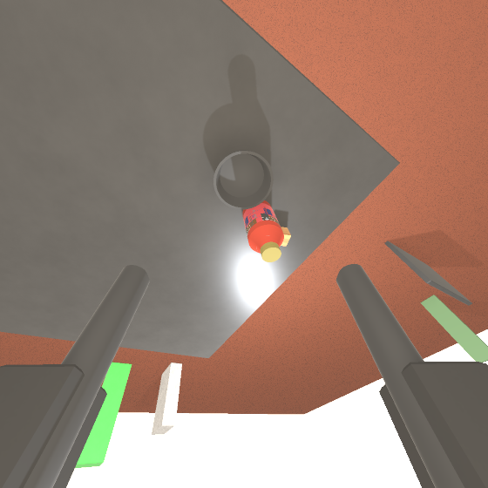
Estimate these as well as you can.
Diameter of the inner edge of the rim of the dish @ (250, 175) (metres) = 0.09
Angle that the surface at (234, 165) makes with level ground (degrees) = 0
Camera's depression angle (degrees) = 51
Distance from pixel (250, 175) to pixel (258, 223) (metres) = 0.09
